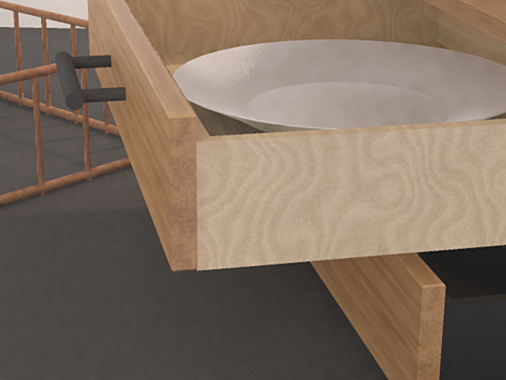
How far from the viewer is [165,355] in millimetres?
679

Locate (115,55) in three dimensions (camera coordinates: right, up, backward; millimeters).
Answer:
(-85, 84, -713)

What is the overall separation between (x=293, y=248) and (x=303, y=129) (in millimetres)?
136

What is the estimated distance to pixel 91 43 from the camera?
2.946ft

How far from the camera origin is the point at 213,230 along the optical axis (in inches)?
20.71

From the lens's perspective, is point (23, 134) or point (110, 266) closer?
point (110, 266)

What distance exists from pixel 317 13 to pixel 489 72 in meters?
0.196

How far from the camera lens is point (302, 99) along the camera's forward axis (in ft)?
2.569

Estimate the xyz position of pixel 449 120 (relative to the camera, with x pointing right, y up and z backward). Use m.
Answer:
(0.125, 0.044, -0.734)

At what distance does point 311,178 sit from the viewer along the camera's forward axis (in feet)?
1.733

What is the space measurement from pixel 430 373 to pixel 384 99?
0.259 m

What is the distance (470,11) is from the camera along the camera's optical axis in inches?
26.58

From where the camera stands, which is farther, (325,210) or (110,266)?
(110,266)

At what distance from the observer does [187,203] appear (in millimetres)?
517

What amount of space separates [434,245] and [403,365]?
0.076 meters

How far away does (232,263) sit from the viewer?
534 millimetres

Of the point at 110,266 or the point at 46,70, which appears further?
the point at 46,70
